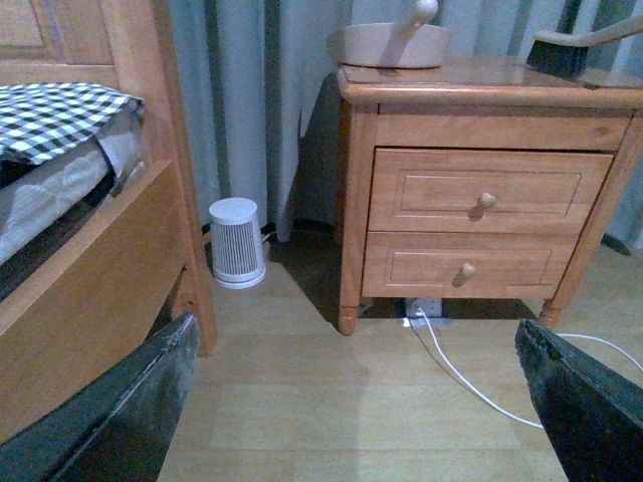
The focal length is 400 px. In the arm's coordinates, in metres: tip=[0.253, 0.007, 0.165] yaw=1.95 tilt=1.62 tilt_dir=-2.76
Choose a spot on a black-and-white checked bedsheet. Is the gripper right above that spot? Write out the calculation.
Black-and-white checked bedsheet: pixel (47, 119)
Going straight down, the gripper lands: below the picture
Error right in the picture ≈ -0.272 m
Error up in the picture ≈ 0.319 m
Picture right, in the arm's axes = (cos(yaw), sin(yaw)) = (cos(1.95), sin(1.95)) = (-0.370, 0.929)
Picture up, in the arm's axes = (-sin(yaw), cos(yaw)) = (-0.929, -0.370)
Move = error right × picture right + error up × picture up = -0.272 × (-0.370, 0.929) + 0.319 × (-0.929, -0.370) = (-0.196, -0.371) m
Target = tip + move = (0.253, 0.007) + (-0.196, -0.371) = (0.057, -0.364) m
Length of the move = √((-0.196)² + (-0.371)²) = 0.420 m
Lined up (within 0.02 m)? 0.420 ≥ 0.02, so no
